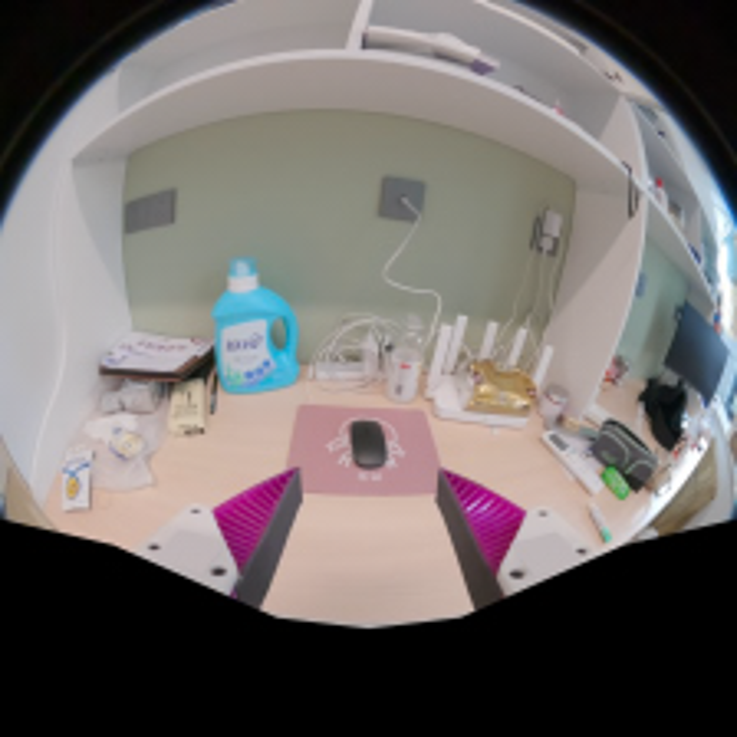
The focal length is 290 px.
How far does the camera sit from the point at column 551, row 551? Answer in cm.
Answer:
6.6 cm
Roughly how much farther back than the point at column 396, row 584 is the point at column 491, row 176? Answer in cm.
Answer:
20.3 cm
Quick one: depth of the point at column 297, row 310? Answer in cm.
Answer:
63.4 cm
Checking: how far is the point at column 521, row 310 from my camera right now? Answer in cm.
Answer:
67.3 cm
